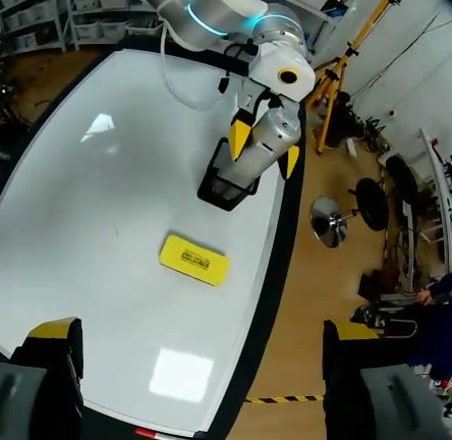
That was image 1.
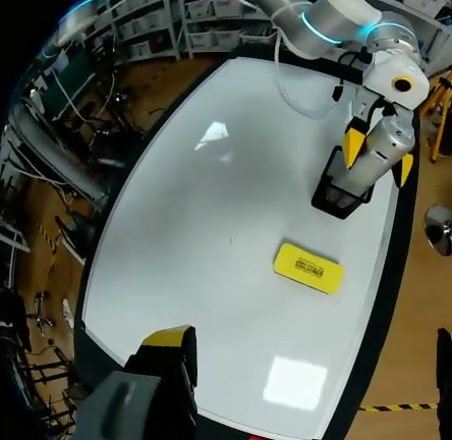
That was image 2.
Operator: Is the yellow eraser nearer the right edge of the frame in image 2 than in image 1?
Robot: yes
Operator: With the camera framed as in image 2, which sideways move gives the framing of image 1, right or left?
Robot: right
